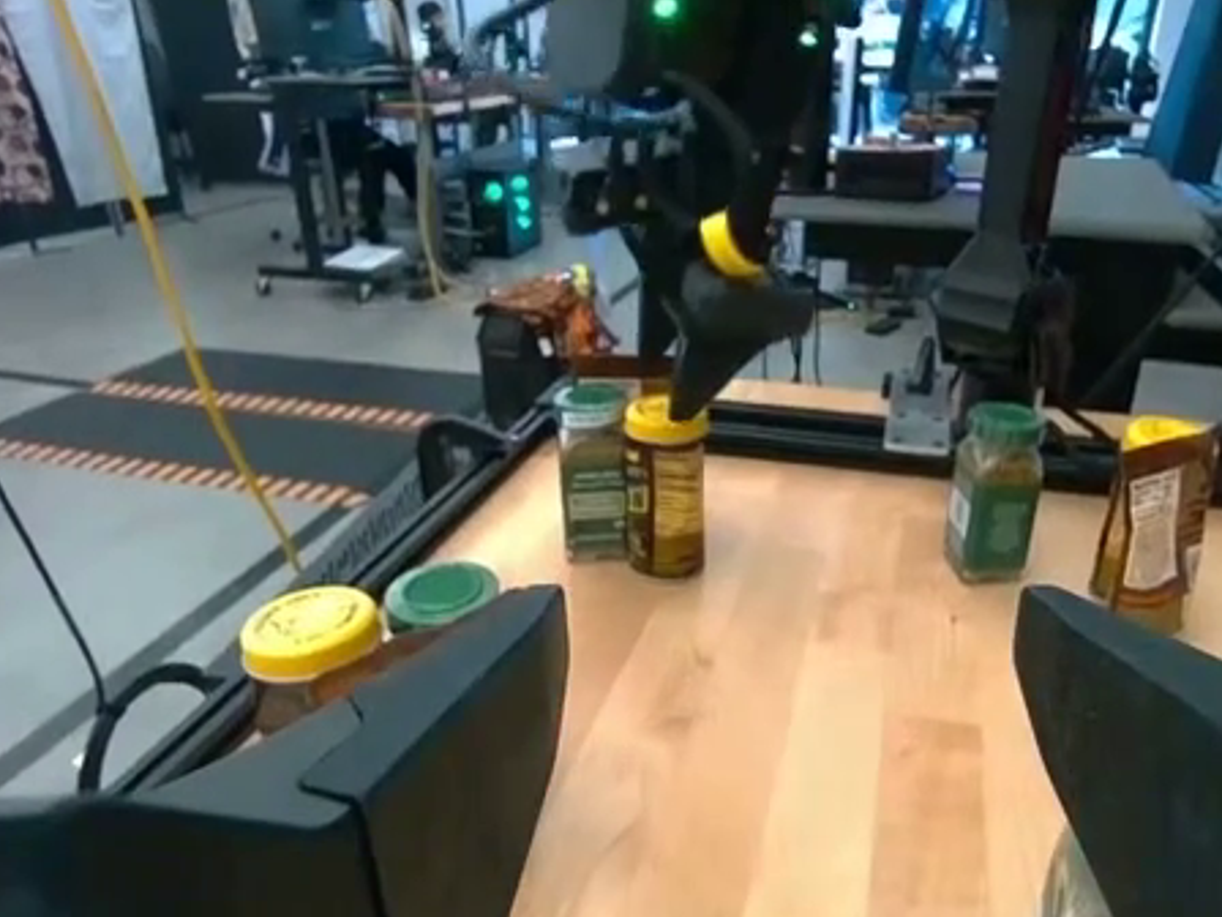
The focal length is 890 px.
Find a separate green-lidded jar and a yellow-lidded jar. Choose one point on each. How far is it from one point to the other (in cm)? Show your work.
Separate green-lidded jar: at (996, 465), depth ≈ 52.1 cm
Yellow-lidded jar: at (664, 443), depth ≈ 51.8 cm
Offset across the image ≈ 19.6 cm
Depth offset = 52.1 - 51.8 = 0.3 cm
Total distance = sqrt(offset across the image^2 + depth offset^2) = sqrt(19.6^2 + 0.3^2) = 19.6 cm
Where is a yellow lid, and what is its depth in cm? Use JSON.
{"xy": [312, 629], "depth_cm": 32.6}
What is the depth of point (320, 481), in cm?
244.1
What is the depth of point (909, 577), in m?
0.562
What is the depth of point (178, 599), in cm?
194.7
